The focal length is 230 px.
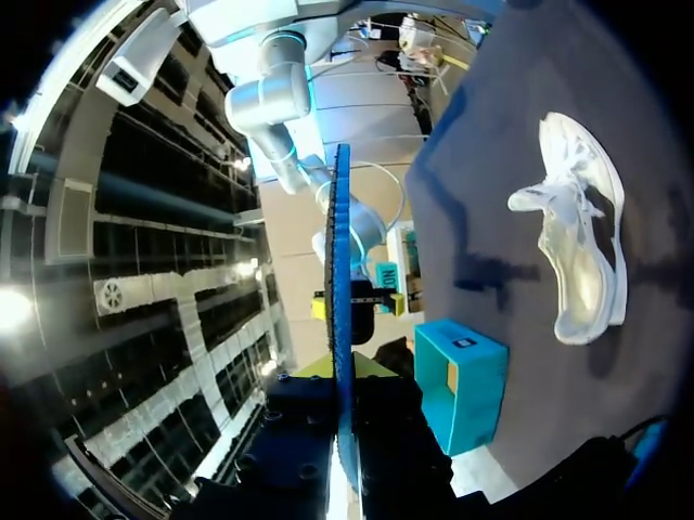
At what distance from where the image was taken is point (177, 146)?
3.454m

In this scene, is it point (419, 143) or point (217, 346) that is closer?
point (419, 143)

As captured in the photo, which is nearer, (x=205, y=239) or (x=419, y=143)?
(x=419, y=143)

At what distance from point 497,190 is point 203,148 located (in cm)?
609.8

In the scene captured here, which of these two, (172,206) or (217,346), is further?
(217,346)

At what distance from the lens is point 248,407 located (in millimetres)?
5010

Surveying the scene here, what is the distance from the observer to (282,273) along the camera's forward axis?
2.406m

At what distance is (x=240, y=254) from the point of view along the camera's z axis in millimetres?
6002

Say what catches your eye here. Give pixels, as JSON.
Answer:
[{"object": "shoe", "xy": [579, 238]}, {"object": "insole", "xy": [342, 315]}]

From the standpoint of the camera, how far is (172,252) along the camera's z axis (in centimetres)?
366.1

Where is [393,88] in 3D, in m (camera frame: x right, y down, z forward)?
(0.570, -2.104, 2.074)

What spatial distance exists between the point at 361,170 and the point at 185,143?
4.500 m

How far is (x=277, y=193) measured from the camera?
218.2cm

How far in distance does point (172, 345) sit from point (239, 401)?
2496mm

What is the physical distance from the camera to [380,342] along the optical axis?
2.629m

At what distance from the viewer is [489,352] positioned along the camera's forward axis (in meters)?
0.408

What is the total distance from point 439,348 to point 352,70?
9.941 ft

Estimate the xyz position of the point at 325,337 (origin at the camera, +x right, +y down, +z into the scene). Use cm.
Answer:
(-22.4, 84.3, 259.3)
